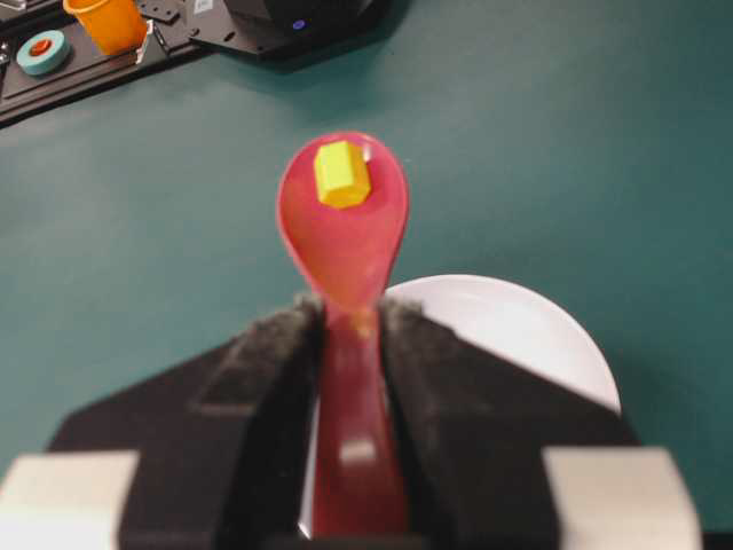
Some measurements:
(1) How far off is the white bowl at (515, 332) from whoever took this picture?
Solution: It's roughly 366 mm from the lens.
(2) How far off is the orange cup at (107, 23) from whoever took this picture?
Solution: It's roughly 656 mm from the lens.
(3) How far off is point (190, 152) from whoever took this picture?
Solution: It's roughly 579 mm from the lens.
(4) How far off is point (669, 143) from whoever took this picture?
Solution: It's roughly 463 mm from the lens.
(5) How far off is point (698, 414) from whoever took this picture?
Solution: It's roughly 363 mm from the lens.
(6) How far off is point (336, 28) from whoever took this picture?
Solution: It's roughly 591 mm from the lens.
